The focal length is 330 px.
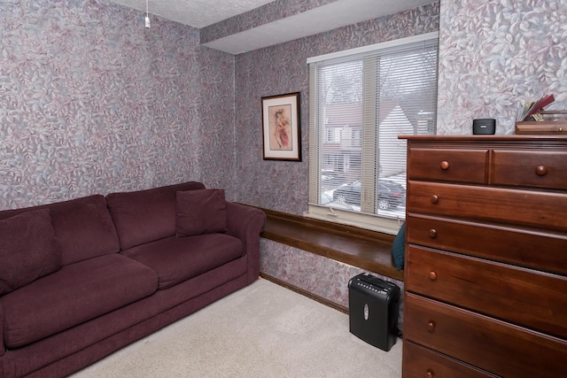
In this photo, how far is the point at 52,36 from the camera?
2729 millimetres

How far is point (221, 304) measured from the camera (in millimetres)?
2844

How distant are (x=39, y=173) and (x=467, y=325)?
320 cm

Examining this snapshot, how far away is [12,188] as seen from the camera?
8.55ft

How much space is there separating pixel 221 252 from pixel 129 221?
84 centimetres

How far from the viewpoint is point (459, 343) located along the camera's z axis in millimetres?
1626

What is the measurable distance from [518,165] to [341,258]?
1532 mm

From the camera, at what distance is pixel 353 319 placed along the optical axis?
2.38m

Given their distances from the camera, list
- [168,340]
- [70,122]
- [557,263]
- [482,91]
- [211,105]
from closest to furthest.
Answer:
[557,263]
[482,91]
[168,340]
[70,122]
[211,105]

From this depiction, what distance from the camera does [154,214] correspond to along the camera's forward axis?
304 centimetres

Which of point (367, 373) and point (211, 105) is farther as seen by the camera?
point (211, 105)

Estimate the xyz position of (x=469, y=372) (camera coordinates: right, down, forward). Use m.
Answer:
(0.90, 0.89, 1.61)

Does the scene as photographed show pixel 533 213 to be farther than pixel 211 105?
No

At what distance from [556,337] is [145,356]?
2.26 m

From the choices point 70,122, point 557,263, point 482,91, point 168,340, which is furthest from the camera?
point 70,122

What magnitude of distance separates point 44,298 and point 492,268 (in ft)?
7.81

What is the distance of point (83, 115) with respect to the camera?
294 cm

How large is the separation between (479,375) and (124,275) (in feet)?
7.04

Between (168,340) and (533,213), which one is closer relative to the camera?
(533,213)

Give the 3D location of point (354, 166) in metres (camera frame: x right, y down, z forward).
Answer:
(0.69, -0.21, 3.20)

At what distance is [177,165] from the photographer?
3725 millimetres

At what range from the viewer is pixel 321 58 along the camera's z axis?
328 centimetres

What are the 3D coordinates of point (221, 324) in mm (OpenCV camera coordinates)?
(-473, 1042, 2553)
